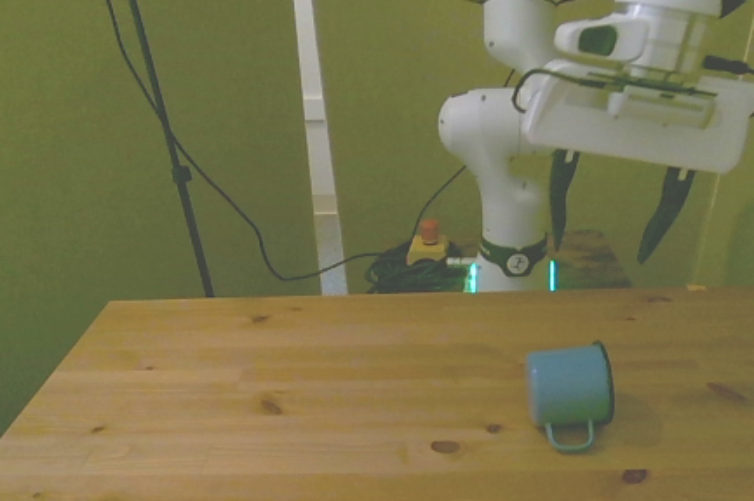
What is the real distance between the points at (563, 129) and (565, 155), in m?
0.03
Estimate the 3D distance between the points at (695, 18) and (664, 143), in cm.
10.6
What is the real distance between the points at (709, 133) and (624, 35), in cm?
12.2
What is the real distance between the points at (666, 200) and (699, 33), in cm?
14.8
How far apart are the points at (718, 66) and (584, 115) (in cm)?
12.1
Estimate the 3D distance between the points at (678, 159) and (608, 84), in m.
0.10
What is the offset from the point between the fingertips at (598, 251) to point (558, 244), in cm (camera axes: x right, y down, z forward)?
-4.3, -0.5, -1.2
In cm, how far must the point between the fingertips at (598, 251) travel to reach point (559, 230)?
5.0
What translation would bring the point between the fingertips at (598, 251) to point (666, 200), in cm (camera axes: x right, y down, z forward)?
5.4, -4.3, -3.7
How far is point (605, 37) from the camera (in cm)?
57.0
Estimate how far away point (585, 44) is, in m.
0.57
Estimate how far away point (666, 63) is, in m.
0.57
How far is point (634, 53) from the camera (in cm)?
56.9
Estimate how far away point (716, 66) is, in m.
0.60
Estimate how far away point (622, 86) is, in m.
0.60
